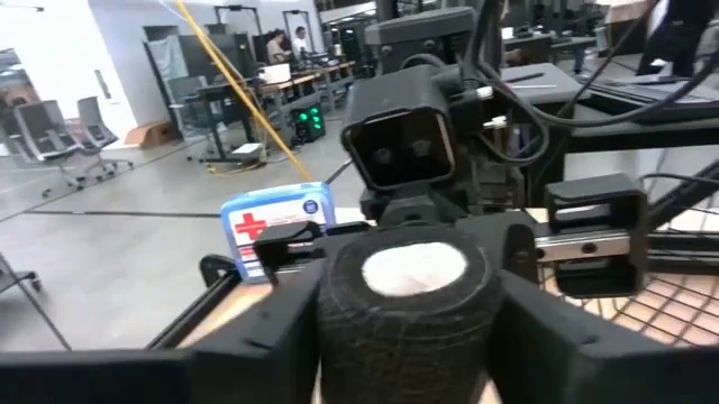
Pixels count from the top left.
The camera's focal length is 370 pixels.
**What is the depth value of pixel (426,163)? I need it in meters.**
Estimated at 0.168 m.

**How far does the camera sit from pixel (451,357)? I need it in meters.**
0.071 m.

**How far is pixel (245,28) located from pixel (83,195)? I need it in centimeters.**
Estimated: 308.4 cm.

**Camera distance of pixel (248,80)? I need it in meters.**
I'd estimate 4.572 m.

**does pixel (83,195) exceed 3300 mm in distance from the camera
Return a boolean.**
true

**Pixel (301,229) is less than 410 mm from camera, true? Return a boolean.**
true

